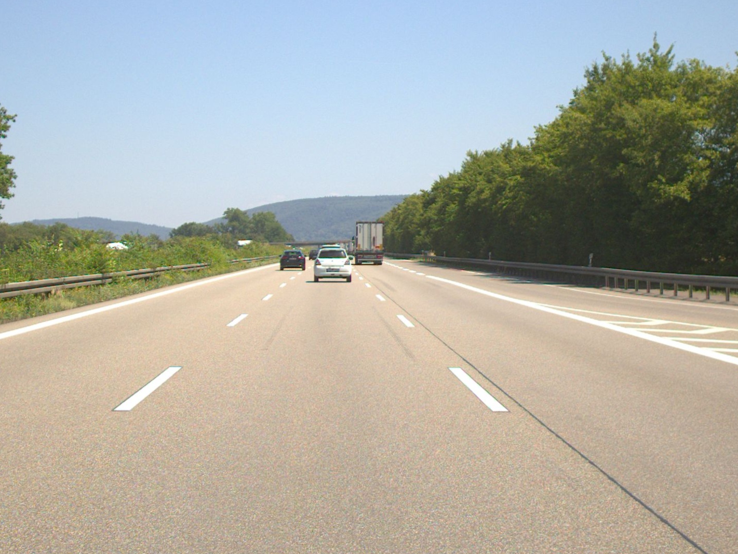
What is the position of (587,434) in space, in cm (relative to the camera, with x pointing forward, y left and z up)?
(1454, -177, -128)

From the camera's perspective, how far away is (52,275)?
43.0 m

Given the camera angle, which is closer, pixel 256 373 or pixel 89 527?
pixel 89 527

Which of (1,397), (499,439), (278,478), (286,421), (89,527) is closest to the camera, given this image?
(89,527)

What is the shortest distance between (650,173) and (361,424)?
58297mm

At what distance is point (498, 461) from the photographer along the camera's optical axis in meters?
12.8

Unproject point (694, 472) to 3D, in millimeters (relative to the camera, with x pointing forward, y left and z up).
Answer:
(12166, -2214, -1322)

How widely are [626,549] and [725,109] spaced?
212 ft

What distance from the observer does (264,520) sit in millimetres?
9857

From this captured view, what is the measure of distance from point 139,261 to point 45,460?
169 ft

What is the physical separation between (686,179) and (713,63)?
508cm

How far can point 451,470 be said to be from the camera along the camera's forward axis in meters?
12.2

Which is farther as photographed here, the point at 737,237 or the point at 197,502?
the point at 737,237

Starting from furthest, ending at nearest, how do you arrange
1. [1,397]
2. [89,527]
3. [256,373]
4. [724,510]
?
[256,373] > [1,397] > [724,510] > [89,527]

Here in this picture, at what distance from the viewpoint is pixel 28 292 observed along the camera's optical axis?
3956 cm

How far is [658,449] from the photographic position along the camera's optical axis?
13453 millimetres

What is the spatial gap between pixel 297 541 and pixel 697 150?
205 ft

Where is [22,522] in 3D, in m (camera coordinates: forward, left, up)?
(9.67, 1.89, -1.32)

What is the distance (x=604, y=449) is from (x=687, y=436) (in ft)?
3.83

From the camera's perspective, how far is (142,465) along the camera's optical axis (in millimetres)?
12315

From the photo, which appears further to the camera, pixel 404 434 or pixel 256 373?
pixel 256 373

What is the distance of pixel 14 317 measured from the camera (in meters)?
34.4

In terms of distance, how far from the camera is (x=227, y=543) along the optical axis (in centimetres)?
918
